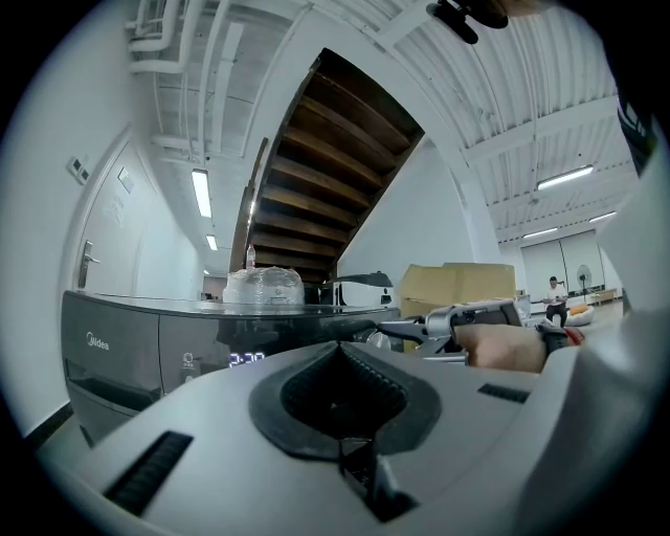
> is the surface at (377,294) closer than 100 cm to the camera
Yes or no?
no
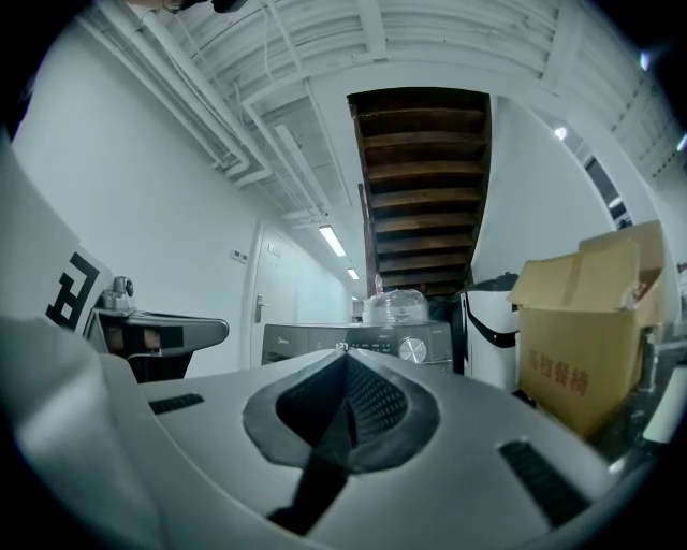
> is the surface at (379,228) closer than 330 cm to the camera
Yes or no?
yes
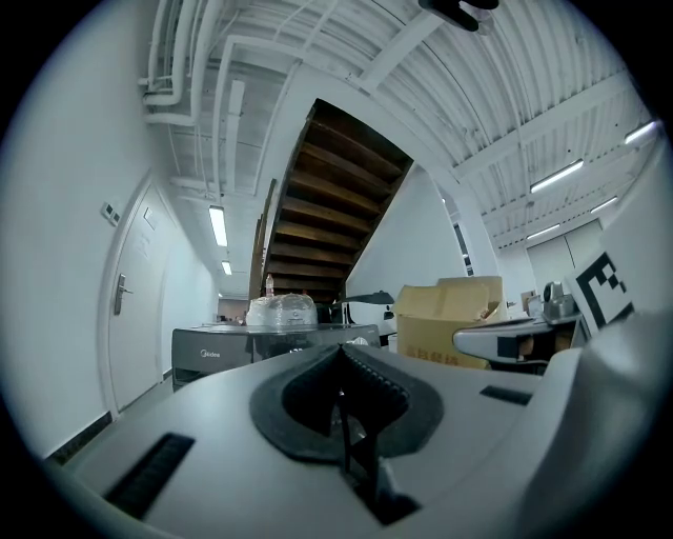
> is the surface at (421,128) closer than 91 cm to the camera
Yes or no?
no
